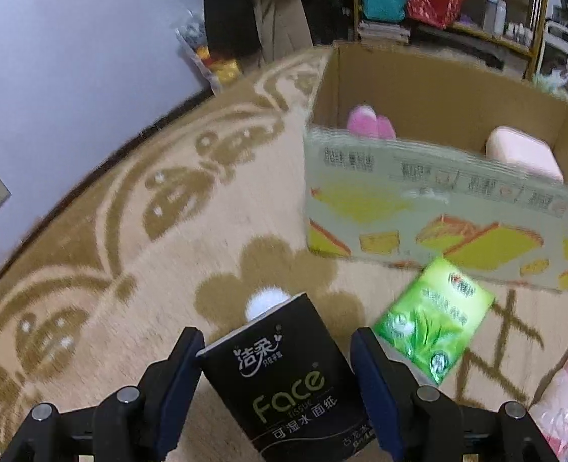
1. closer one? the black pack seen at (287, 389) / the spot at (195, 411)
I'd say the black pack seen at (287, 389).
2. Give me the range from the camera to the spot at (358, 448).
The camera is 0.089 m from the spot at (358, 448).
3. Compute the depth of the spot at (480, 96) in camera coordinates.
Somewhere near 0.220 m.
